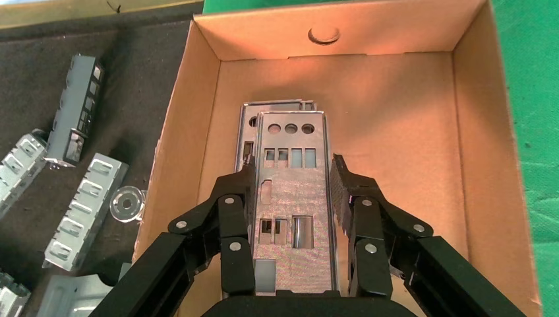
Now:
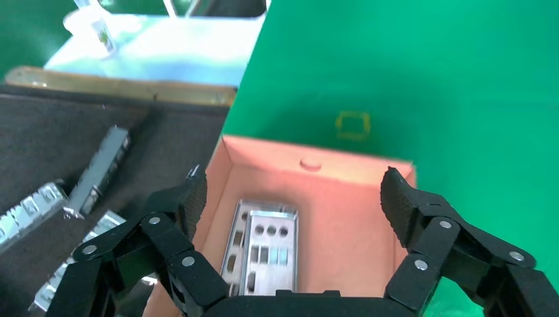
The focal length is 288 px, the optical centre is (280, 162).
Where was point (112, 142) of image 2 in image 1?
[80, 74]
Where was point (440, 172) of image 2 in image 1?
[515, 12]
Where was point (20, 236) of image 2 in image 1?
[15, 196]
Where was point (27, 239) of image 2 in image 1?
[23, 198]
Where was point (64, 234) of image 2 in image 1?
[58, 187]
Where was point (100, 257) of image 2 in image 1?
on the gripper
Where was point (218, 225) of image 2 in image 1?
[217, 141]
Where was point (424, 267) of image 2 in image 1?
on the gripper
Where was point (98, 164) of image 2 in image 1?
[70, 101]
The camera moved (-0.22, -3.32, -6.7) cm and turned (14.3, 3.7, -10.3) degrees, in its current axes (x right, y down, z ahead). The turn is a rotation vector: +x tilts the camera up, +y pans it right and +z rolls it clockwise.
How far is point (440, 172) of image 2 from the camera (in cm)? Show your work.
Match in image 1: (515, 12)
Lens distortion: small
With the camera's turn undone = (515, 12) rotated by (-14.3, -3.7, 10.3) degrees = (484, 135)
Shift in x = 484 − 440 = 44 px
Pixels from centre = 484 − 280 = 204 px
Depth = (focal length × move right − pixels from centre × move ahead) / shift = (288 × (-0.22) − 204 × (-6.7)) / 44 = (-63.36 − (-1366.8)) / 44 = 1303.44 / 44 = 29.6 cm
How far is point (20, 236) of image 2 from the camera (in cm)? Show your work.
Match in image 1: (15, 196)
Lens distortion: small
With the camera's turn undone = (15, 196) rotated by (-14.3, -3.7, 10.3) degrees = (-43, 220)
Shift in x = -43 − 20 = -63 px
Pixels from centre = -43 − 280 = -323 px
Depth = (focal length × move right − pixels from centre × move ahead) / shift = (288 × (-0.22) − (-323) × (-6.7)) / (-63) = (-63.36 − 2164.1) / (-63) = -2227.46 / (-63) = 35.4 cm
